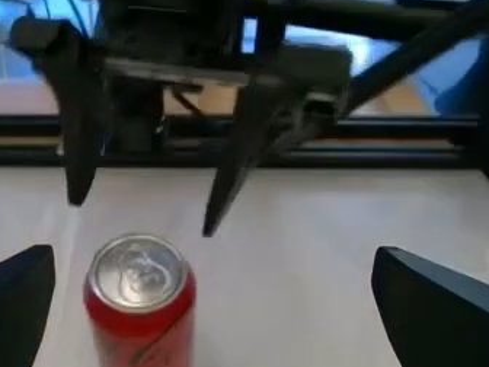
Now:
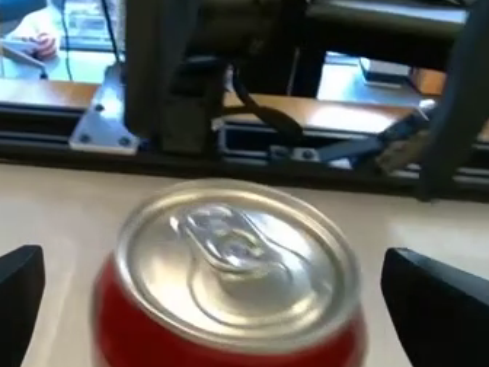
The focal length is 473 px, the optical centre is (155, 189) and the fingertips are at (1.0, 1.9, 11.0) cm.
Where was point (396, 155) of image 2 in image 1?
[285, 141]
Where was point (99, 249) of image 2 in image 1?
[88, 225]
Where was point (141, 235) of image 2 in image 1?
[101, 263]
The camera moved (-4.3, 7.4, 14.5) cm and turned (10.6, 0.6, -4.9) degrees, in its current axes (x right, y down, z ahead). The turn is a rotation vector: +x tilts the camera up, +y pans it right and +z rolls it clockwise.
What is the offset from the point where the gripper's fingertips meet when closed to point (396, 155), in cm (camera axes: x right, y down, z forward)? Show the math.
In image 1: (285, 141)
Lens distortion: small
With the camera's turn undone = (285, 141) rotated by (-10.6, -0.6, 4.9) degrees = (280, 240)
Shift in x = 280 - 396 = -116 px
Pixels from centre = 280 - 155 = 125 px
Depth = (focal length * move right - pixels from centre * move ahead) / shift = (473 * (-4.3) - 125 * 14.5) / (-116) = (-2033.9 - 1812.5) / (-116) = -3846.4 / (-116) = 33.2 cm
Right of the camera = (x - centre x) * depth / focal length = (396 - 155) * 33.2 / 473 = 16.9 cm
Down from the camera = (y - centre y) * depth / focal length = (155 - 189) * 33.2 / 473 = -2.4 cm
Offset = (right, down, depth) - fingertips = (16.9, -2.4, 33.2) - (1.0, 1.9, 11.0) = (15.9, -4.3, 22.2) cm
Would closing now pinch that exact spot? no
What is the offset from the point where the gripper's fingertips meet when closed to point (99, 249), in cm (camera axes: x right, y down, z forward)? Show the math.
In image 1: (88, 225)
Lens distortion: small
With the camera's turn undone = (88, 225) rotated by (-10.6, -0.6, 4.9) degrees = (74, 309)
Shift in y = 309 - 249 = 60 px
Pixels from centre = 309 - 189 = 120 px
Depth = (focal length * move down - pixels from centre * move ahead) / shift = (473 * 7.4 - 120 * 14.5) / 60 = (3500.2 - 1740) / 60 = 1760.2 / 60 = 29.3 cm
Right of the camera = (x - centre x) * depth / focal length = (99 - 155) * 29.3 / 473 = -3.5 cm
Down from the camera = (y - centre y) * depth / focal length = (249 - 189) * 29.3 / 473 = 3.7 cm
Offset = (right, down, depth) - fingertips = (-3.5, 3.7, 29.3) - (1.0, 1.9, 11.0) = (-4.5, 1.8, 18.3) cm
Would closing now pinch that exact spot? no
